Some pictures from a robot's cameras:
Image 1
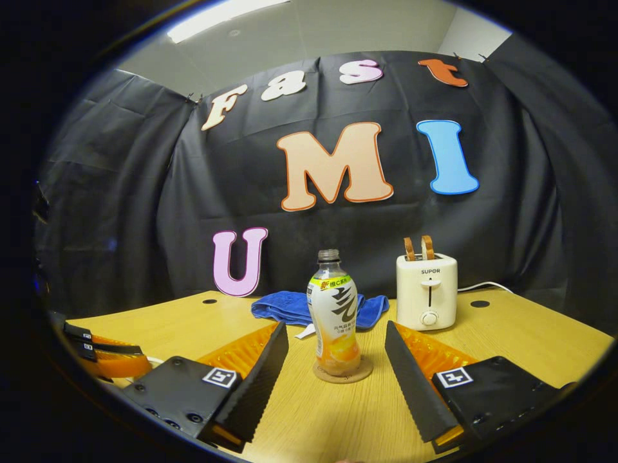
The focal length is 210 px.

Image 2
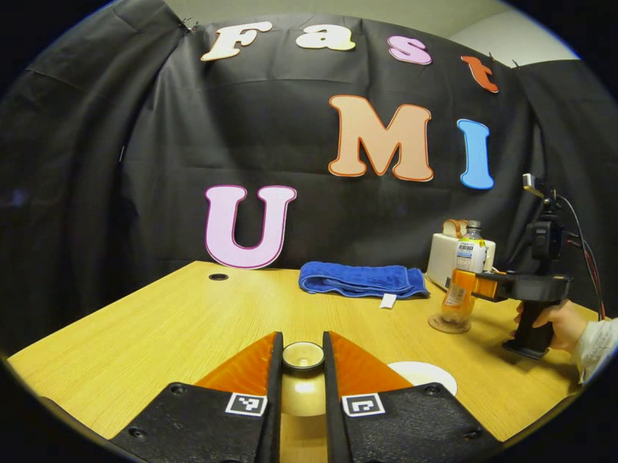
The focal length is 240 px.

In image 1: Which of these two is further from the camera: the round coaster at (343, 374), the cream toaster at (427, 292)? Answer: The cream toaster.
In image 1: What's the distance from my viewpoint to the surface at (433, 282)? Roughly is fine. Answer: Approx. 0.31 metres.
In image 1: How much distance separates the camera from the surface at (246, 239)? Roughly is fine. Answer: Approx. 0.80 metres.
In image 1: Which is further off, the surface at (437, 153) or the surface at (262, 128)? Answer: The surface at (262, 128).
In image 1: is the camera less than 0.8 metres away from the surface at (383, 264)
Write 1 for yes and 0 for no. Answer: 1
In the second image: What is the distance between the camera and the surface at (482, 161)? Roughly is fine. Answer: Approx. 0.62 metres.
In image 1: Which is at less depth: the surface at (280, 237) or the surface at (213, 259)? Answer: The surface at (280, 237).
